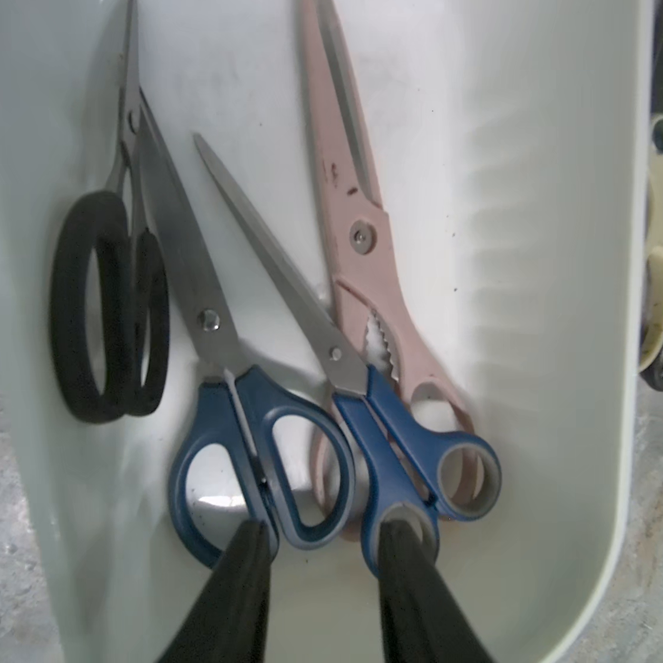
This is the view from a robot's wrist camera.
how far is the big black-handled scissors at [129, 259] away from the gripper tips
The gap is 8.0 cm.
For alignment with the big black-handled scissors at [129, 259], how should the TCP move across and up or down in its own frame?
Go 4.9 cm left and 5.5 cm up.
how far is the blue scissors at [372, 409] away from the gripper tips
The gap is 6.0 cm.
